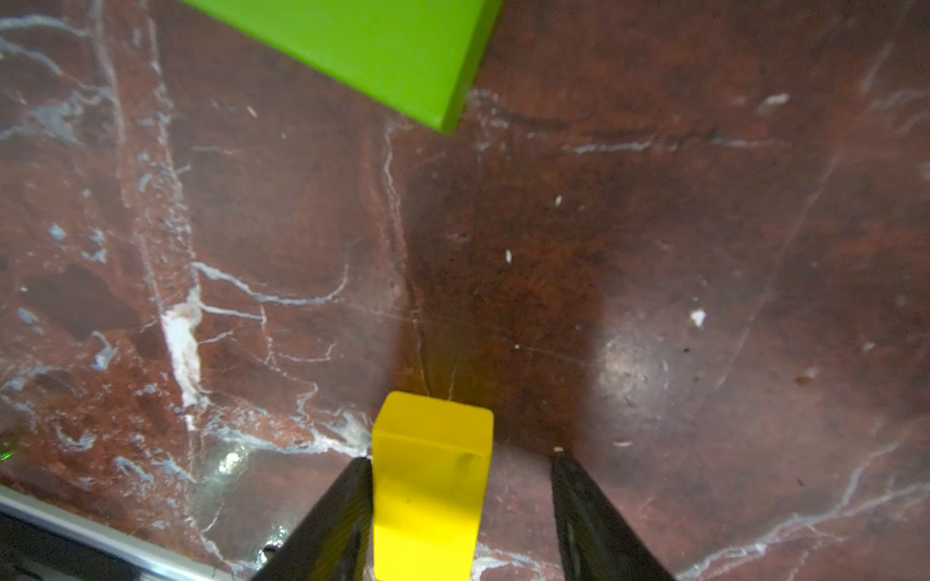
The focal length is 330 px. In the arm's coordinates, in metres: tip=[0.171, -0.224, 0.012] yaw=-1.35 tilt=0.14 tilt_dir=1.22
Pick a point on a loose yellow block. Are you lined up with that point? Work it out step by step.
Loose yellow block: pixel (427, 482)
Spot straight below the gripper: (463, 473)
Gap right in the image ≈ -0.007 m
Gap up in the image ≈ 0.009 m (as if seen from straight overhead; perspective puts the point's pixel below the landing spot)
Image right, in the arm's axes = (cos(yaw), sin(yaw)) = (cos(-1.35), sin(-1.35)) = (0.219, -0.976)
Image up, in the arm's axes = (-sin(yaw), cos(yaw)) = (0.976, 0.219)
Move = gap right · image right + gap up · image up = -0.007 · (0.219, -0.976) + 0.009 · (0.976, 0.219) = (0.007, 0.009) m
New position = tip + move = (0.171, -0.224) + (0.007, 0.009) = (0.178, -0.215) m
Distance to move = √(0.007² + 0.009²) = 0.011 m
Lined up (within 0.02 m)? 0.011 < 0.02, so yes
